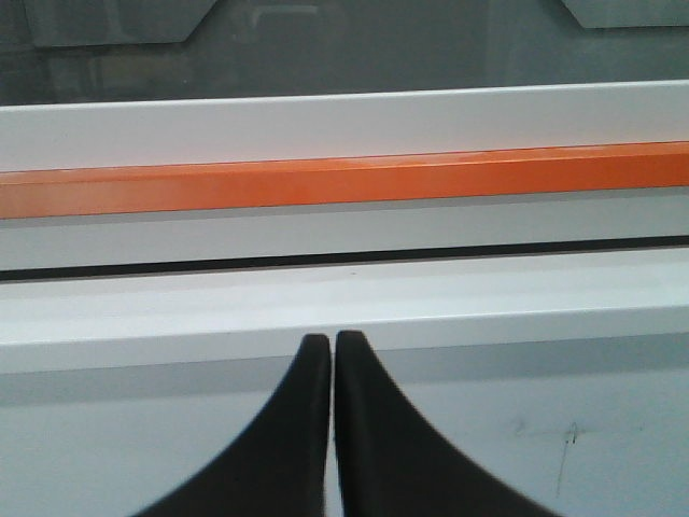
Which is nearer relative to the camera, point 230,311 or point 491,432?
point 230,311

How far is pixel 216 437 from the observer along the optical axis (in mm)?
325

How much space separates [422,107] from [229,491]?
276 millimetres

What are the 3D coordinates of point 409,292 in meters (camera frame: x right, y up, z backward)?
(0.046, -0.034, -0.310)

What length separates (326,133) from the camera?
31.2 centimetres

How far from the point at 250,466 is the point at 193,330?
0.235m

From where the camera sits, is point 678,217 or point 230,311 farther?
point 678,217

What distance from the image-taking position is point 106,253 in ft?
1.086

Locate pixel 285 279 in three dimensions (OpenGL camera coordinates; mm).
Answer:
(-27, -28, -326)

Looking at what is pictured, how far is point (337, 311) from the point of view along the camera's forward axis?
0.978ft

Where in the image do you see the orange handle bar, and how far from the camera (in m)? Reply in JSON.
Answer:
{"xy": [345, 181], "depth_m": 0.302}

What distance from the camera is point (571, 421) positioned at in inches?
13.13

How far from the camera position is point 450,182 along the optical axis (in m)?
0.305

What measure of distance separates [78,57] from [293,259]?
32.60 inches

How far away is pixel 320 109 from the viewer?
307 mm

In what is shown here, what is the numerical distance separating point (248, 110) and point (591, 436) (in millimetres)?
294

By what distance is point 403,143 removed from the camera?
318mm
